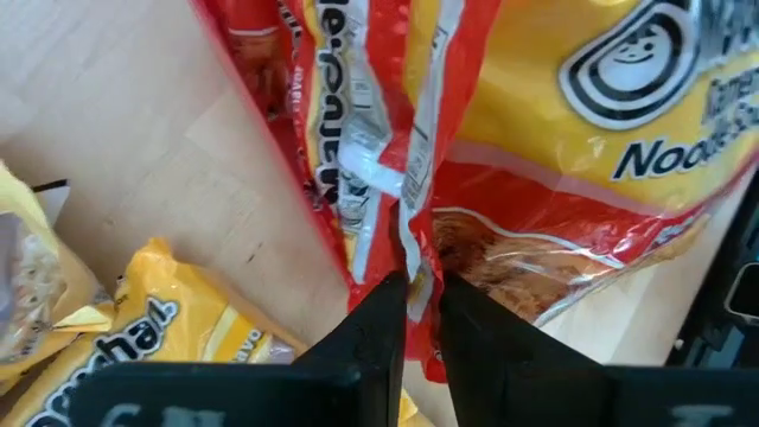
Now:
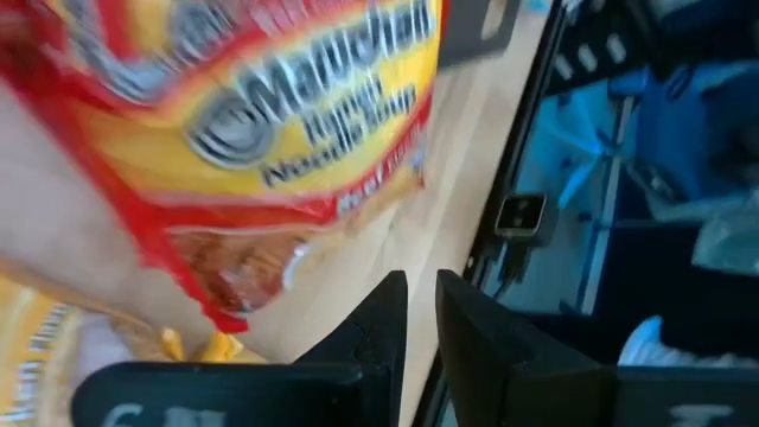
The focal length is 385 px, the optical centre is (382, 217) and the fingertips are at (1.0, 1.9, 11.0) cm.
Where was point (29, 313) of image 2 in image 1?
[230, 335]
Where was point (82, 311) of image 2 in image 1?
[271, 337]
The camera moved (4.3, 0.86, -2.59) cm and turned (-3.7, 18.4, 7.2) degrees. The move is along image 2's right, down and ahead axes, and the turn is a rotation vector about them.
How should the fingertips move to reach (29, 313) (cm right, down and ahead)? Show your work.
Match in image 1: (230, 335)
Lens distortion: small
Without the rotation = (230, 335) rotated by (3.7, -18.4, -7.2) degrees = (85, 359)
Parallax in x = 85 - 29 = 56 px
Pixels from centre = 85 - 382 = -297 px
Depth = (focal length * move right - pixels from centre * move ahead) / parallax = (385 * 4.3 - (-297) * (-2.59)) / 56 = (1655.5 - 769.23) / 56 = 886.27 / 56 = 15.8 cm
Right of the camera: about -14.7 cm
Down from the camera: about 4.0 cm
Offset = (right, down, depth) - fingertips = (-14.7, 4.0, 15.8) - (1.0, 1.9, 11.0) = (-15.7, 2.1, 4.8) cm
Is that point where the fingertips would close? no
